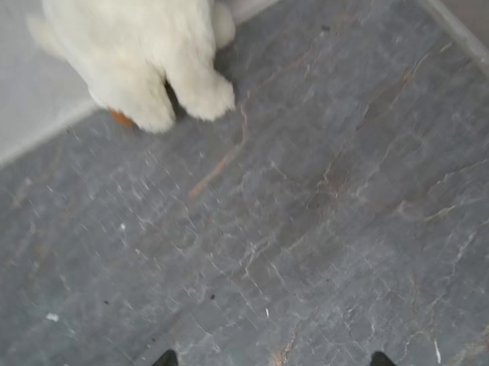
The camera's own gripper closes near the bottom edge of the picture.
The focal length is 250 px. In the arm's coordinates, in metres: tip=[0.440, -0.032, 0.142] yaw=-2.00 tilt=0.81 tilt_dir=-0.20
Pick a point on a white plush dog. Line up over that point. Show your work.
White plush dog: pixel (132, 42)
Spot straight below the gripper: (312, 334)
Gap right in the image ≈ -0.122 m
Gap up in the image ≈ 0.202 m
Image right, in the arm's axes = (cos(yaw), sin(yaw)) = (cos(-2.00), sin(-2.00)) = (-0.416, -0.909)
Image up, in the arm's axes = (-sin(yaw), cos(yaw)) = (0.909, -0.416)
Move = gap right × image right + gap up × image up = -0.122 × (-0.416, -0.909) + 0.202 × (0.909, -0.416) = (0.234, 0.027) m
Target = tip + move = (0.440, -0.032) + (0.234, 0.027) = (0.674, -0.005) m
Distance to move = √(0.234² + 0.027²) = 0.236 m
Already lined up (within 0.02 m)? 0.236 ≥ 0.02, so no
